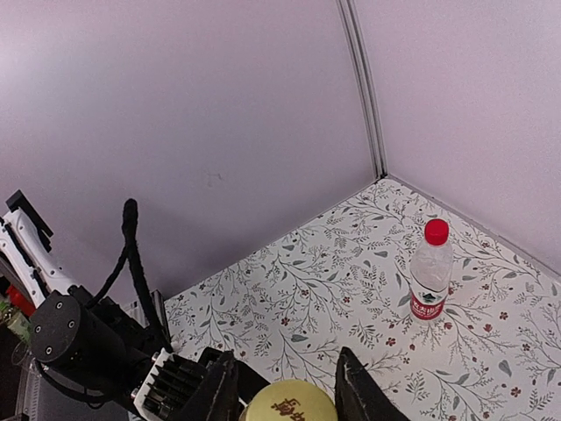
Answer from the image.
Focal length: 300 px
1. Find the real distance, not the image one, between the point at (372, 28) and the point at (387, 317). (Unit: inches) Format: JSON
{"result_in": 24.8}
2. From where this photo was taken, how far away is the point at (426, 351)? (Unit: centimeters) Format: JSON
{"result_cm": 41.5}
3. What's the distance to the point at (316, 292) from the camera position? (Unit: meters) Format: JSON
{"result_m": 0.593}
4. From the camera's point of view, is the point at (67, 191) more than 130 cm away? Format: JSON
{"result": false}
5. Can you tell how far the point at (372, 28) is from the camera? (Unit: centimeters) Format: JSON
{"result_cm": 59.5}
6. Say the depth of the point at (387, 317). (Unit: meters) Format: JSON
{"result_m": 0.494}
